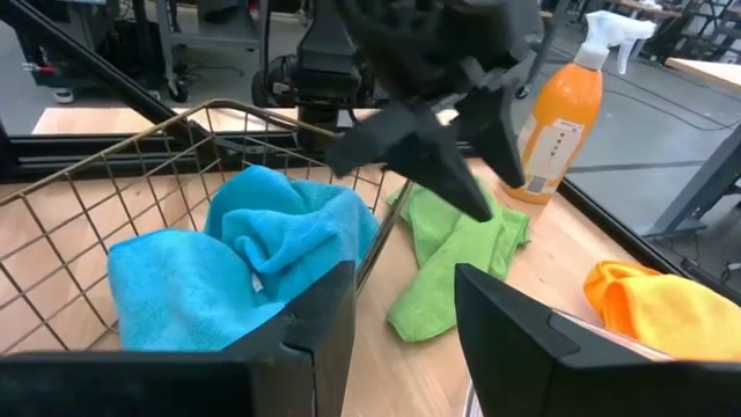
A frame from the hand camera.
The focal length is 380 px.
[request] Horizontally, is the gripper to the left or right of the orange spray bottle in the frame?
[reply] left
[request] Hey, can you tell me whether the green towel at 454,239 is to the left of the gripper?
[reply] no
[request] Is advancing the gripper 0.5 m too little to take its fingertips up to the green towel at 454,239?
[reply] no
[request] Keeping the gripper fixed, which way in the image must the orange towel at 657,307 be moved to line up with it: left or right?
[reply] left
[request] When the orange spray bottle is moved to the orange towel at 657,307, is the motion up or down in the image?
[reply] down
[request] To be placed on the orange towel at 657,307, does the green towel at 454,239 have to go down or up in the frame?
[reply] down
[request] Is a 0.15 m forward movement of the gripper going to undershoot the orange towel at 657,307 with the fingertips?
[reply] yes
